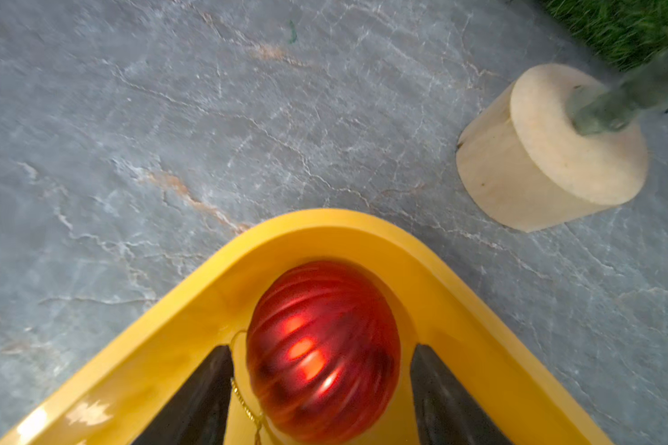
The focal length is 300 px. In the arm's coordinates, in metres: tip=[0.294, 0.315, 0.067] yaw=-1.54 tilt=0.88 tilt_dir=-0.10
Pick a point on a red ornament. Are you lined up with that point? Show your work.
Red ornament: at (321, 340)
Going straight down, the gripper lands at: (321, 365)
Gap right in the image ≈ -0.001 m
Gap up in the image ≈ 0.007 m
Image right, in the arm's axes = (cos(yaw), sin(yaw)) = (cos(-1.54), sin(-1.54)) = (0.031, -1.000)
Image up, in the arm's axes = (-sin(yaw), cos(yaw)) = (1.000, 0.031)
Move = gap right × image right + gap up × image up = -0.001 × (0.031, -1.000) + 0.007 × (1.000, 0.031) = (0.007, 0.001) m
New position = tip + move = (0.294, 0.315) + (0.007, 0.001) = (0.301, 0.316) m
Distance to move = √(0.007² + 0.001²) = 0.007 m
Lined up (within 0.02 m)? 0.007 < 0.02, so yes
